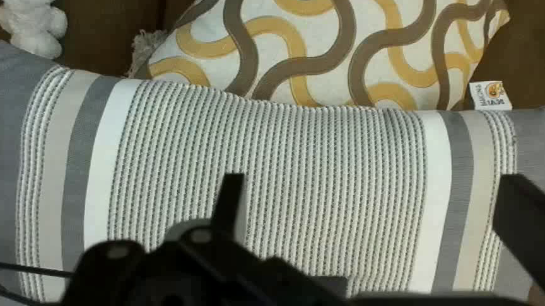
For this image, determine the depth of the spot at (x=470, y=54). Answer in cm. 61.8 centimetres
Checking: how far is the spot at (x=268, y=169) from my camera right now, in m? 0.452 metres
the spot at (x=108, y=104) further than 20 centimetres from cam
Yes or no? yes
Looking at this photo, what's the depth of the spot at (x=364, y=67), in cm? 54.9 centimetres
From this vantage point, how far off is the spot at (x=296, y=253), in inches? 17.9 inches
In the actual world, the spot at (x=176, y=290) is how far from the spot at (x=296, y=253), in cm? 35.1 centimetres
